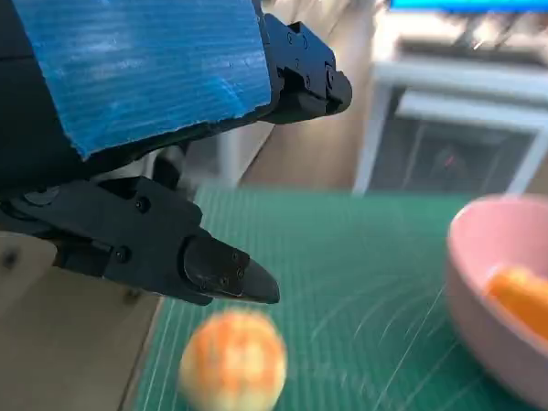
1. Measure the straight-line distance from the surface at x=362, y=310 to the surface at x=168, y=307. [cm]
Best guess: 17.6 cm.
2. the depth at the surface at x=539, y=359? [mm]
It's 197 mm away.
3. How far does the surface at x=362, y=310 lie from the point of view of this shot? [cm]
I'd say 32.9 cm.
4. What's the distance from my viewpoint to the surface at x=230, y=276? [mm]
Maybe 110 mm.
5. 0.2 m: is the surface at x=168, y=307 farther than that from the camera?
Yes.
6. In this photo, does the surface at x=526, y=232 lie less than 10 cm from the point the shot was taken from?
No.
